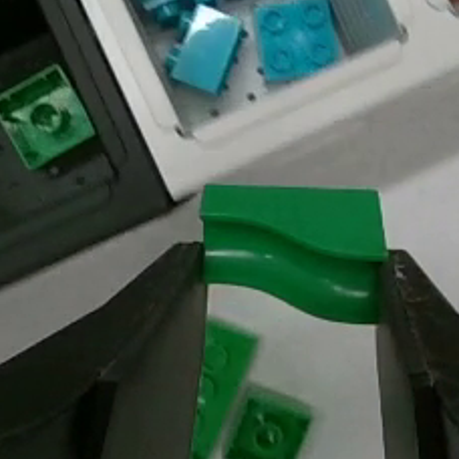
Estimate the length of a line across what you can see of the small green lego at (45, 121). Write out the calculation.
Actual span ≈ 3.3 cm
Endpoints: (22, 80), (63, 152)
Apparent span = sqrt((63 - 22)^2 + (152 - 80)^2) = 83 px
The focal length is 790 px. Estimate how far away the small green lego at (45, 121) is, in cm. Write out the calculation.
Depth = focal length * actual span / apparent span = 790 * 3.3 / 83 = 31.4 cm
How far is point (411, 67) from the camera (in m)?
0.244
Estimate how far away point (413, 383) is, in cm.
8.6
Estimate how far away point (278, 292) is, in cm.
14.2
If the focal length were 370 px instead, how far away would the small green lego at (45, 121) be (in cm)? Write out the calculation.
Depth = focal length * actual span / apparent span = 370 * 3.3 / 83 = 14.7 cm
